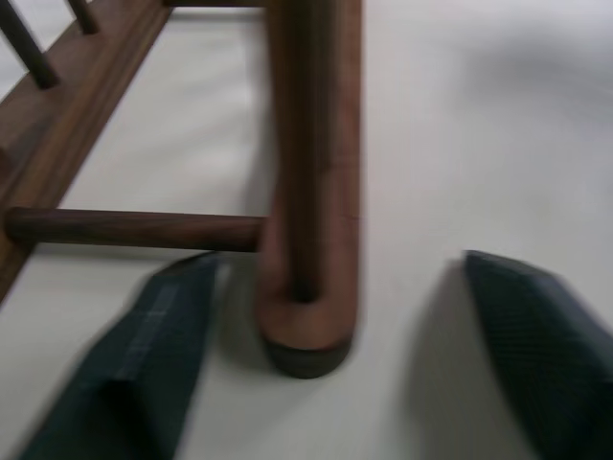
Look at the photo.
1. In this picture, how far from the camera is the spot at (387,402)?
That's 3.3 in.
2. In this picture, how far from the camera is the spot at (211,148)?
That's 5.4 in.
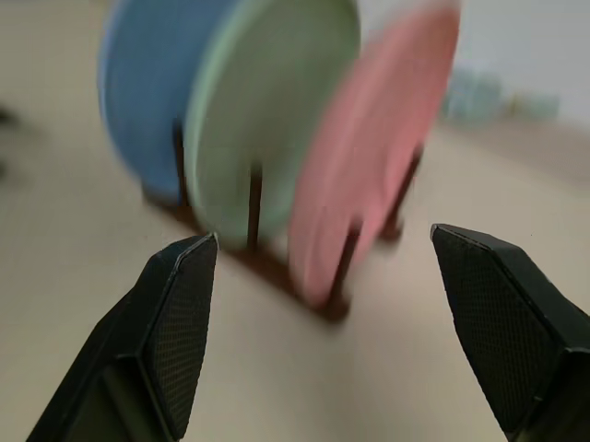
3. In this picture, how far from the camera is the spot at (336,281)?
That's 8.9 in.
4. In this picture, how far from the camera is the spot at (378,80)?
That's 5.4 in.
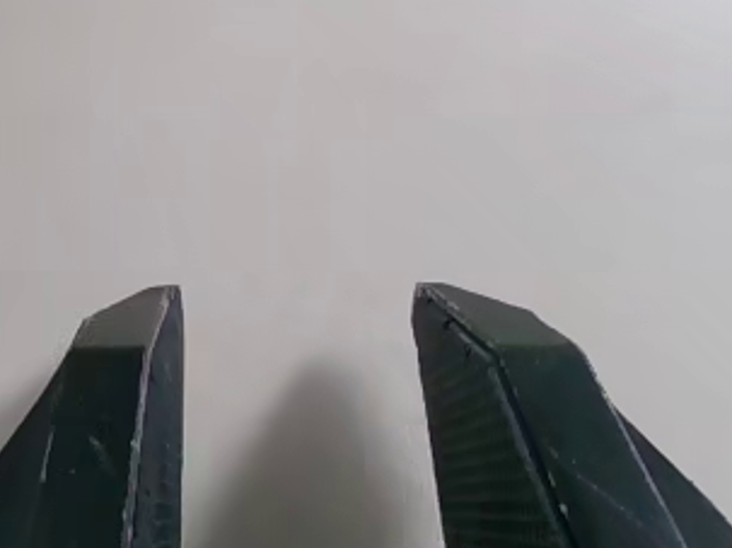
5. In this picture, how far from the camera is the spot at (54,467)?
That's 2.6 in.
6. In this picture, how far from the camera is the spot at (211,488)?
That's 4.0 in.
